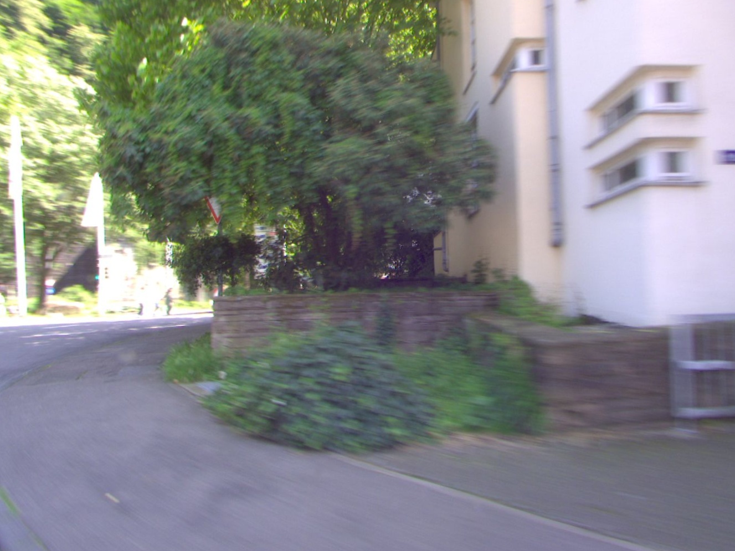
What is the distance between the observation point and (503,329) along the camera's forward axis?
19.1 feet

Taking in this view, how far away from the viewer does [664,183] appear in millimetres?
5660

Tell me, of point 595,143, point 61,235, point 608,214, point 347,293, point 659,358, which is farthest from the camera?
point 61,235

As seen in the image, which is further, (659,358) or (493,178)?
(493,178)

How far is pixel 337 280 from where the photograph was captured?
31.1 ft

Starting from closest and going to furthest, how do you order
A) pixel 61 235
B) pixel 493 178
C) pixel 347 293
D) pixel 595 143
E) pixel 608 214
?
1. pixel 608 214
2. pixel 595 143
3. pixel 493 178
4. pixel 347 293
5. pixel 61 235

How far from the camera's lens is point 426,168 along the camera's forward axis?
27.3 ft

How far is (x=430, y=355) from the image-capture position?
6.93m

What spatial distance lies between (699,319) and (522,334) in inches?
60.1

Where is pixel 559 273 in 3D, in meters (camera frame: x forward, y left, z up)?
(8.09, -2.92, 0.02)

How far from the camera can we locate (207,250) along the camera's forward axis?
10.2 m

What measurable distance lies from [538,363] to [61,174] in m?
50.3

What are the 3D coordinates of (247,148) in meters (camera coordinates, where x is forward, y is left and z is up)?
(7.88, 1.70, 1.75)

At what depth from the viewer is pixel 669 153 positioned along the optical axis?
5.83 meters

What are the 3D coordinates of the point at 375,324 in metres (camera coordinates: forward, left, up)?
(7.86, -0.12, -0.68)

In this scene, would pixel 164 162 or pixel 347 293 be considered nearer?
pixel 164 162

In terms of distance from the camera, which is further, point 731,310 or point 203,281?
point 203,281

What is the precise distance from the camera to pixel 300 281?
993cm

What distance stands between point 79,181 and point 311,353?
4568 centimetres

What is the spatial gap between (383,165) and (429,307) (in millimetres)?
2151

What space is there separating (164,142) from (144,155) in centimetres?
38

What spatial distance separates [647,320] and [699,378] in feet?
3.87

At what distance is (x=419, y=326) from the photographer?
7942mm
